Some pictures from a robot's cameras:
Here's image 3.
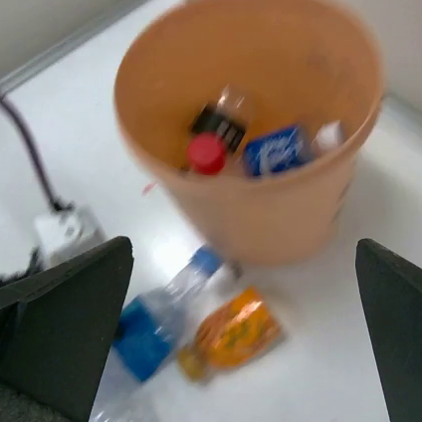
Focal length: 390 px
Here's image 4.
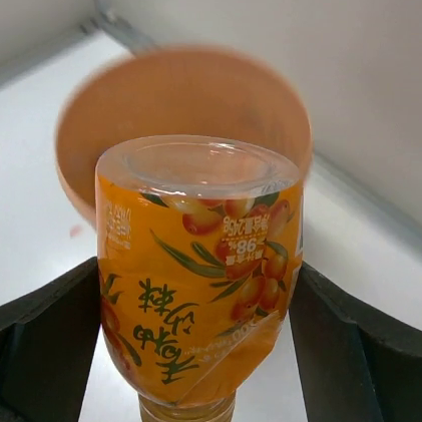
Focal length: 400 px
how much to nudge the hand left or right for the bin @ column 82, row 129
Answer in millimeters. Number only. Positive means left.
126

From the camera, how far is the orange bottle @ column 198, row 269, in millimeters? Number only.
103

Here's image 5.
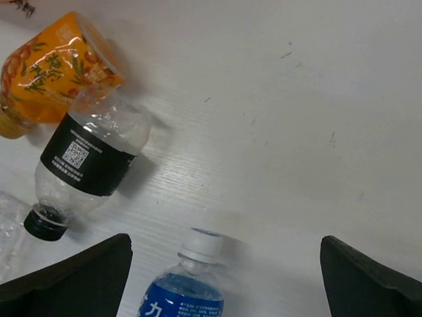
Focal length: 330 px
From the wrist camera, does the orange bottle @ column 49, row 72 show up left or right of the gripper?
left

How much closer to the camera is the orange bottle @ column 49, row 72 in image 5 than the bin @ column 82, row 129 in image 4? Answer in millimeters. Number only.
147

